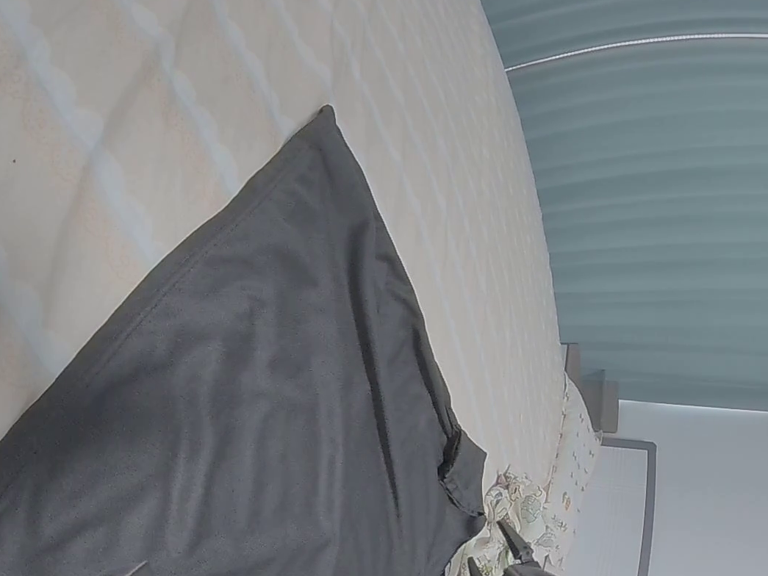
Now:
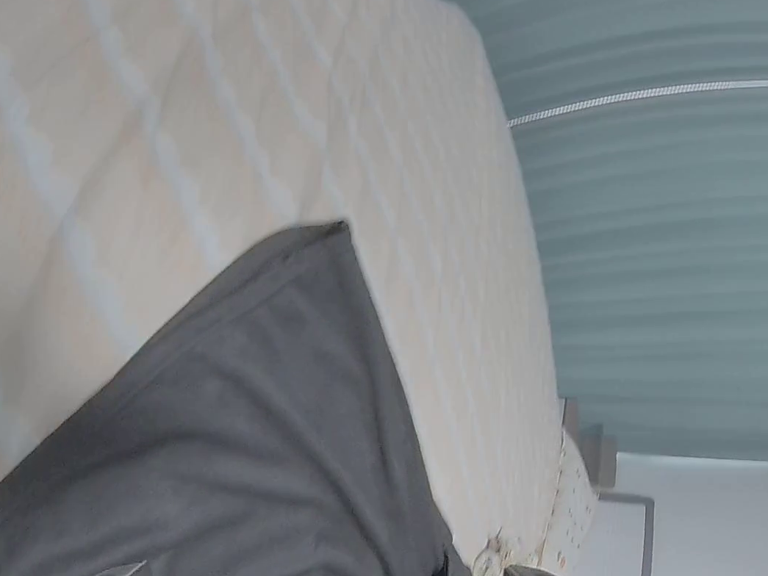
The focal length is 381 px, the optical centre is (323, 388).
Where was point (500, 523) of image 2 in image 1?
[508, 461]
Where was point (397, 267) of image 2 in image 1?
[403, 202]
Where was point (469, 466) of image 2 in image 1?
[477, 401]
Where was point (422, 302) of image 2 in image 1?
[427, 237]
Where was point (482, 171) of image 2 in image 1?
[480, 114]
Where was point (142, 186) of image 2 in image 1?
[163, 120]
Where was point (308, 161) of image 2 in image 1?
[314, 98]
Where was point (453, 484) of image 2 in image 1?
[463, 417]
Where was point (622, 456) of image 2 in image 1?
[624, 402]
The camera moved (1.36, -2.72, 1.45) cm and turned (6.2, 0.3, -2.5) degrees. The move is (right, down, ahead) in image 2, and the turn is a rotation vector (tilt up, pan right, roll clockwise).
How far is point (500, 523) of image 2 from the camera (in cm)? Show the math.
In image 1: (508, 461)
Lens distortion: too large to triangulate
Depth by eye ≈ 75.2 cm
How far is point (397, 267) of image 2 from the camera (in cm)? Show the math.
In image 1: (403, 202)
Lens distortion: too large to triangulate
Depth by eye ≈ 39.5 cm
